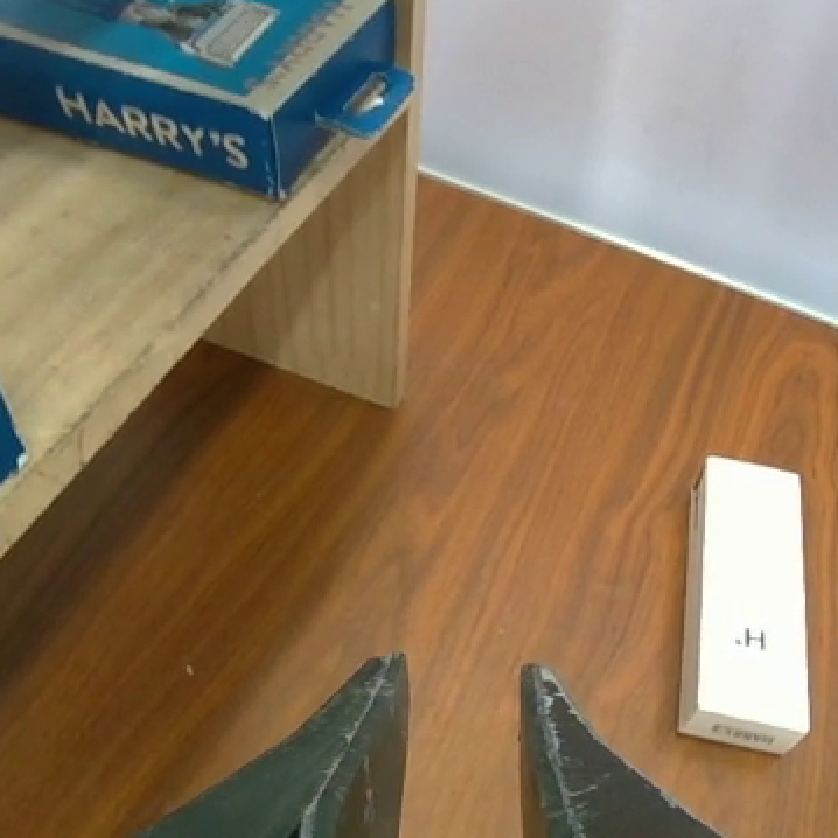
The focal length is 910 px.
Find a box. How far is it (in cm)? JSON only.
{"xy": [748, 598], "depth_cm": 48.1}
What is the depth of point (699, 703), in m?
0.443
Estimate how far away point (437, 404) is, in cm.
58.1
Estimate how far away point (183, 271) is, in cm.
30.9
